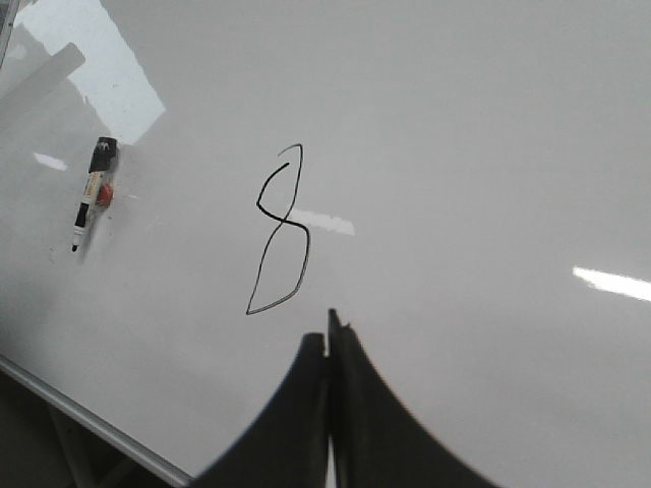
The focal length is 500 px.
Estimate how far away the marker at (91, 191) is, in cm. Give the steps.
Physical size ≈ 14.1 cm
Edges: (72, 250), (110, 138)
Size in the image = √((110 − 72)² + (250 − 138)²) = 118 px
Distance = focal length × physical size / size in the image = 500 × 14.1 / 118 = 59.7 cm
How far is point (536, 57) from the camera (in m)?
0.393
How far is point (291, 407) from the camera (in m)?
0.081
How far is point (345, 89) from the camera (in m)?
0.473
